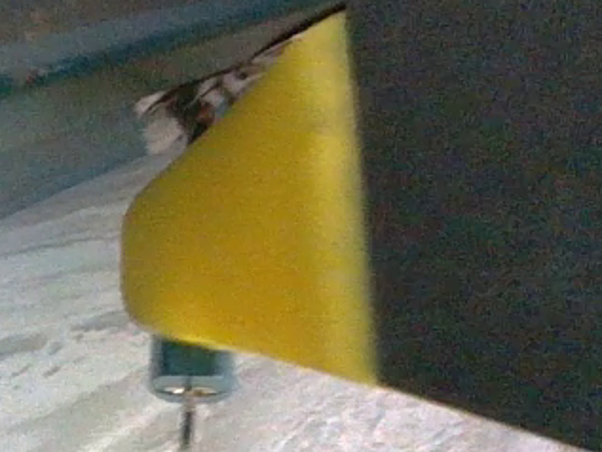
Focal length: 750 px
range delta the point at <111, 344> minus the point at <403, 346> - 64 millimeters
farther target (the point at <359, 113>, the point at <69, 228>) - the point at <69, 228>
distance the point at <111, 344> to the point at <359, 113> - 82 millimeters
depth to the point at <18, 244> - 127 millimeters
